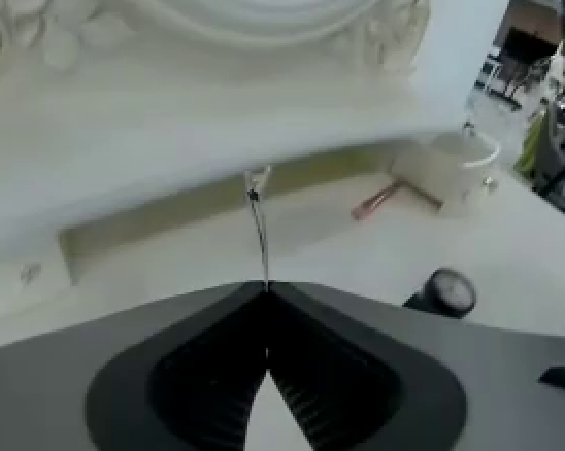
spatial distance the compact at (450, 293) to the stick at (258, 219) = 18.6cm
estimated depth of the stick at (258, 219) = 30.7cm
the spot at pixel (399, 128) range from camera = 32.6cm
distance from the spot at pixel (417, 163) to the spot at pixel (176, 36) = 32.1cm
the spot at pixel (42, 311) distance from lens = 18.8cm
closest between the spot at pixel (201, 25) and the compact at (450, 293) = the spot at pixel (201, 25)
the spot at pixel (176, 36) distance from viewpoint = 22.0cm
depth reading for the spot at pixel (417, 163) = 37.9cm
